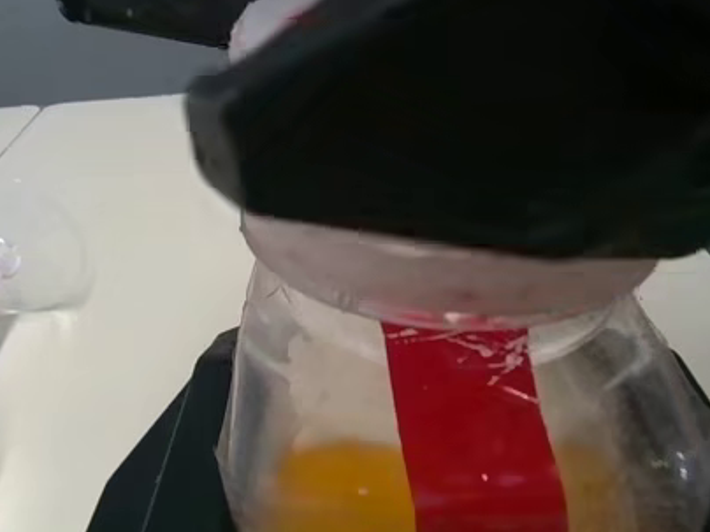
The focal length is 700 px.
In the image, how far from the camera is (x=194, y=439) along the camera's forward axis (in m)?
0.067

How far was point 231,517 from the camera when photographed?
0.061 m

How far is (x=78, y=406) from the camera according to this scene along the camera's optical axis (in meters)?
0.255

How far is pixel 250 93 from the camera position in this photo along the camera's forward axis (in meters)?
0.056

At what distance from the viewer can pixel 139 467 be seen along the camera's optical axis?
6.6 centimetres

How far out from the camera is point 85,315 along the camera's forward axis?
30.6 cm

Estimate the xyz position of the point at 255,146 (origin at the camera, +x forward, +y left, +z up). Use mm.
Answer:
(58, 8, 10)

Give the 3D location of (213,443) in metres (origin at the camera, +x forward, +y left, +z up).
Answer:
(0.066, 0.014, -0.017)

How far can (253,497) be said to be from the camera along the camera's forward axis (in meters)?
0.060

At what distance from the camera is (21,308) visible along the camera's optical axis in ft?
1.030

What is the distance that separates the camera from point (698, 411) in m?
0.066

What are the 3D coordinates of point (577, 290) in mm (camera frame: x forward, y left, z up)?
(58, -19, -2)
